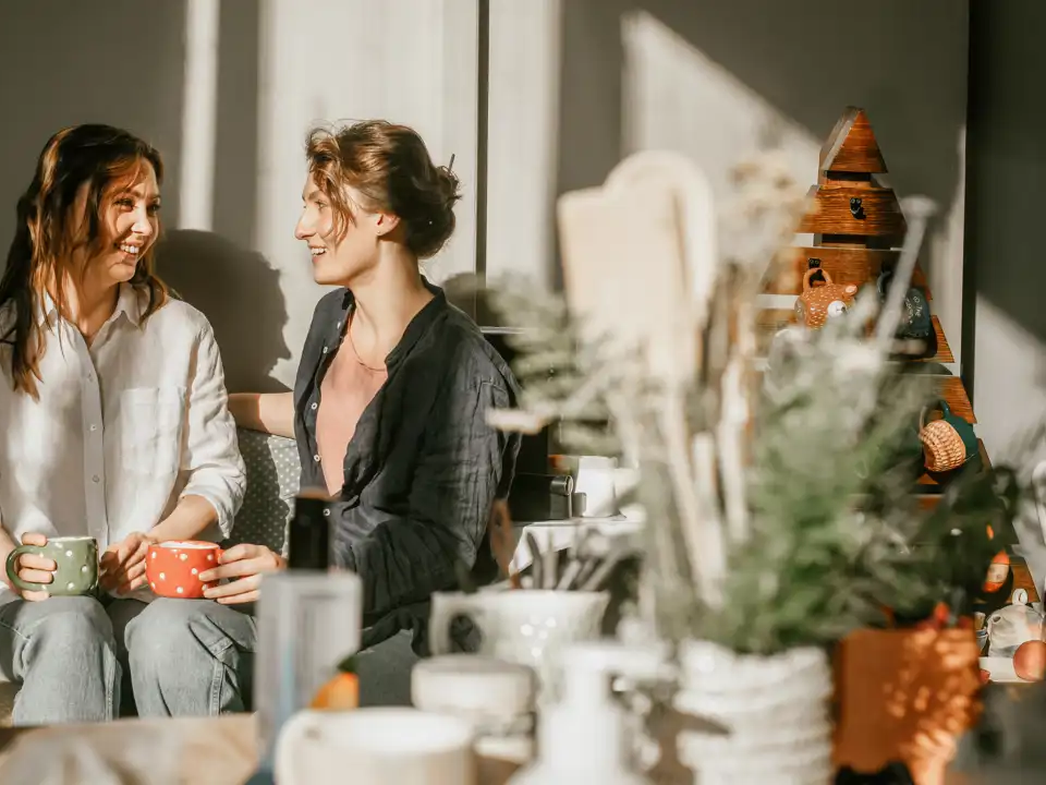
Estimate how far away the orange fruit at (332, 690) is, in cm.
100.4
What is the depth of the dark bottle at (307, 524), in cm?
104.0
